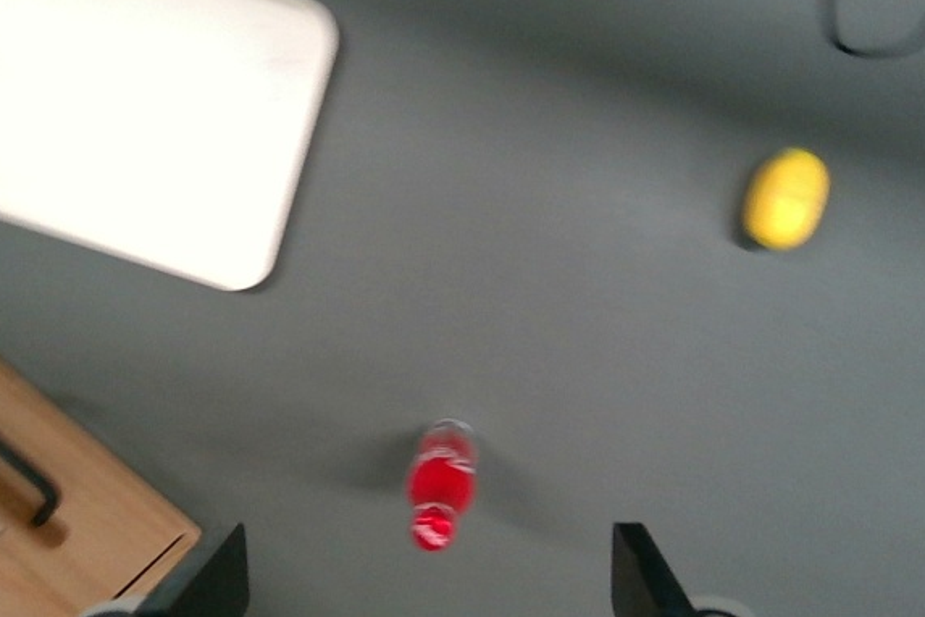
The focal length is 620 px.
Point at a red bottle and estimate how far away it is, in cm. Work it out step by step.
Position in the image: (439, 483)
Edges: (407, 484), (475, 487)
Size in pixels = sqrt((475 - 407)^2 + (487 - 484)^2) = 68 px
True size ≈ 5.4 cm
Depth = focal length * true size / size in pixels = 620 * 5.4 / 68 = 49.2 cm
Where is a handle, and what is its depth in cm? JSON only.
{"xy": [10, 457], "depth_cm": 51.4}
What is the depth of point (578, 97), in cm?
56.6
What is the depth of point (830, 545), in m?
0.62
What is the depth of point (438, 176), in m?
0.58
